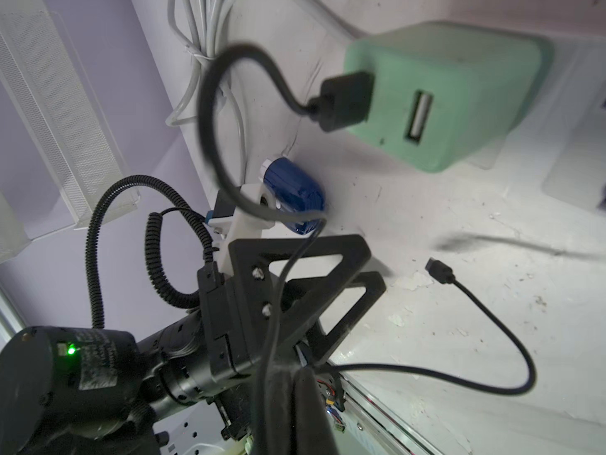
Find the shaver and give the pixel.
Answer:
(295, 194)

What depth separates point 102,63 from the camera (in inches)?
20.26

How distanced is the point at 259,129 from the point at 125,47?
44.3 cm

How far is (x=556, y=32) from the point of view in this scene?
0.270 ft

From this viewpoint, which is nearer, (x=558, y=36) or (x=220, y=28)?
(x=558, y=36)

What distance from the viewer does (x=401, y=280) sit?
0.216 metres

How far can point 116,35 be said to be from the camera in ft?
1.703

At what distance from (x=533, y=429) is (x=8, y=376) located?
300 millimetres

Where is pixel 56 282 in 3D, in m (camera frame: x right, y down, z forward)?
(-0.487, 0.101, 0.527)

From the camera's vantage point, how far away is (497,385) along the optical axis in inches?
7.26

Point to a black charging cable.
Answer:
[500, 327]

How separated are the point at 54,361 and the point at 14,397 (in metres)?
0.030

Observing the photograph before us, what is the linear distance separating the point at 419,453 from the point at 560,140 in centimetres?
32.3

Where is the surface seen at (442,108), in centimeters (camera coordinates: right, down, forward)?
(3.4, -2.7, 7.1)

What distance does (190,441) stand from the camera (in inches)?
14.42

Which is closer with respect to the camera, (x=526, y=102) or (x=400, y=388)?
(x=526, y=102)

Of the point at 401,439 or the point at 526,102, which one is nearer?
the point at 526,102

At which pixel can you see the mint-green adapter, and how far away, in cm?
(445, 95), 7.0 cm

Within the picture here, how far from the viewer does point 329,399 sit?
41.6cm

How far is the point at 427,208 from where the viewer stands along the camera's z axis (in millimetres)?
174
